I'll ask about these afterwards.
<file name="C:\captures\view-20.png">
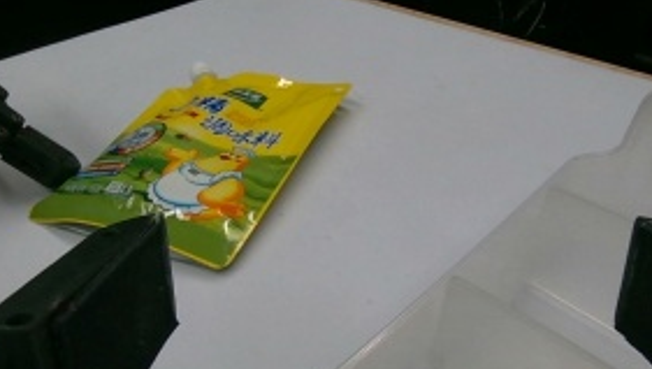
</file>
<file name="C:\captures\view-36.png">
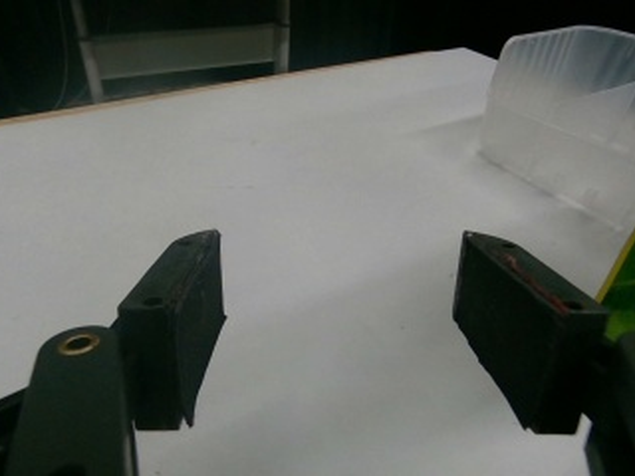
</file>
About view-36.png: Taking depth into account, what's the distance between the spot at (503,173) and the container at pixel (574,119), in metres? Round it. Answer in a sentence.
Taking depth into account, the spot at (503,173) and the container at pixel (574,119) are 0.07 m apart.

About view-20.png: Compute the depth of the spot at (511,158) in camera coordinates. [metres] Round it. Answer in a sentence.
The range from the camera to the spot at (511,158) is 0.34 m.

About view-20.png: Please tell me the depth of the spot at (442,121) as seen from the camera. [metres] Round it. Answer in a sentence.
The spot at (442,121) sits 0.38 m from the camera.

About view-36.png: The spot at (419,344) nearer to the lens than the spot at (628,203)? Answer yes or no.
Yes.

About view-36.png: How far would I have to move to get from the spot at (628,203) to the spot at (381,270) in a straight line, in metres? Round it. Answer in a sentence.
From the spot at (628,203) to the spot at (381,270) it is 0.18 m.

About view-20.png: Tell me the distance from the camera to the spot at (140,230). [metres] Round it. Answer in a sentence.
The spot at (140,230) appears at a camera distance of 0.08 m.

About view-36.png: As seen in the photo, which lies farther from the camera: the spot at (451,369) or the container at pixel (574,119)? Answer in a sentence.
Measured from the camera, the farther of the spot at (451,369) and the container at pixel (574,119) is the container at pixel (574,119).

